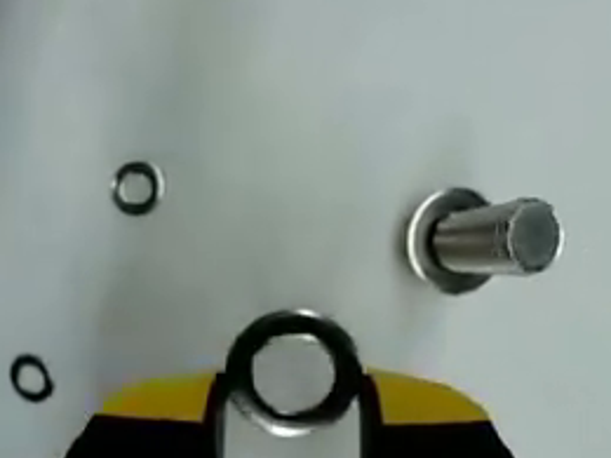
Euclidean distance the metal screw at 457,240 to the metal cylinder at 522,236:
31 millimetres
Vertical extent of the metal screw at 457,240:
67 millimetres
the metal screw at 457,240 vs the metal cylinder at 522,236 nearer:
the metal cylinder
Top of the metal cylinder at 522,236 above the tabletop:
67 millimetres
